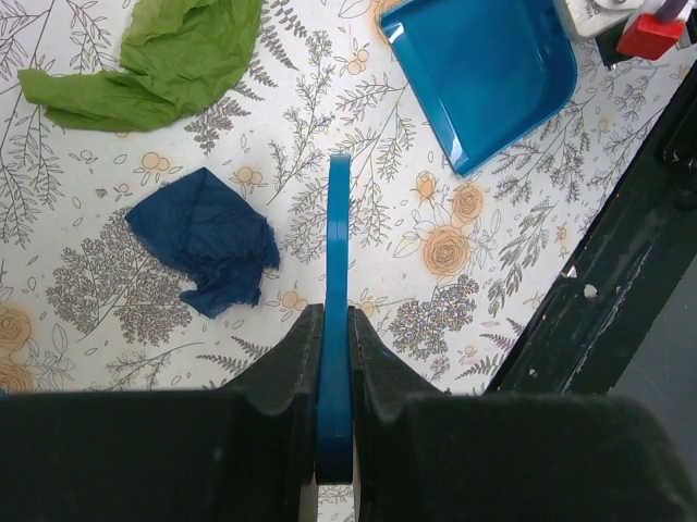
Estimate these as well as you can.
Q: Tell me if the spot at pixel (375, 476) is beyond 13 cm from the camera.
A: nope
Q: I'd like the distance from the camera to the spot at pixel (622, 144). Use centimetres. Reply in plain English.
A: Relative to the camera, the spot at pixel (622, 144) sits at a depth of 36.3 cm.
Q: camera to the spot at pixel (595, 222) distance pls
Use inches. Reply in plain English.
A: Relative to the camera, the spot at pixel (595, 222) sits at a depth of 14.8 in.
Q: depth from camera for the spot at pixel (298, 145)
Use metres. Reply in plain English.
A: The depth of the spot at pixel (298, 145) is 0.295 m.
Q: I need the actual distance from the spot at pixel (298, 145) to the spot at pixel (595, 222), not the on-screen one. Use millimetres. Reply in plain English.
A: A string stretched from the spot at pixel (298, 145) to the spot at pixel (595, 222) would measure 270 mm.
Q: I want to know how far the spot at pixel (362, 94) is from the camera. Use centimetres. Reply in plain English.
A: Relative to the camera, the spot at pixel (362, 94) sits at a depth of 29.9 cm.
